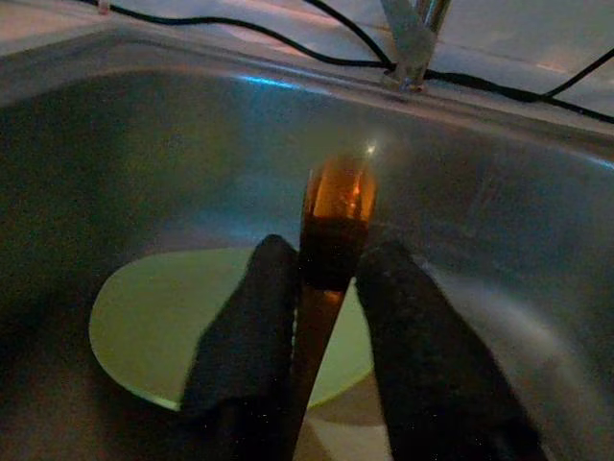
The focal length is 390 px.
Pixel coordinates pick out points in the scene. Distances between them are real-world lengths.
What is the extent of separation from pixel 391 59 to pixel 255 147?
6.26 inches

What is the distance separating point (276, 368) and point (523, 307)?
370 mm

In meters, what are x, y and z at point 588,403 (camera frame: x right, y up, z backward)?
(0.223, -0.142, -0.304)

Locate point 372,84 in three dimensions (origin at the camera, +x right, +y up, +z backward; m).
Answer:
(0.057, 0.123, -0.336)

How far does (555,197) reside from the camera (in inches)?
12.62

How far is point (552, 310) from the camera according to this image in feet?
1.134

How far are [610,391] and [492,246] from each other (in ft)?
0.457

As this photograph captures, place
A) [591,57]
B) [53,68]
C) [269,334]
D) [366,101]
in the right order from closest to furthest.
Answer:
[269,334], [53,68], [366,101], [591,57]

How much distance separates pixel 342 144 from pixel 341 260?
0.827 ft

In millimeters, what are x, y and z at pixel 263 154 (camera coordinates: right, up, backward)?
(-38, 62, -335)

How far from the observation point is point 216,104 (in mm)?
311

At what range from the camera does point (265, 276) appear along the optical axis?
3.34 inches

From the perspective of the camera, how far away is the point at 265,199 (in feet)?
1.164

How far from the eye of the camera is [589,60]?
0.364 m

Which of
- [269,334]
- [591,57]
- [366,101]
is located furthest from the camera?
[591,57]

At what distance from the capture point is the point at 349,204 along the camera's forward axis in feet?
0.292

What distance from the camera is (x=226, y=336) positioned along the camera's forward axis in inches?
2.53

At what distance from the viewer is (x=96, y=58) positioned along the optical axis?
274 millimetres

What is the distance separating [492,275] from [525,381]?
0.096m

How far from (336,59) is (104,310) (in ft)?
0.961

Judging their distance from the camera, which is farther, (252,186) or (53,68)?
(252,186)

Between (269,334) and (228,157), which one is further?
(228,157)
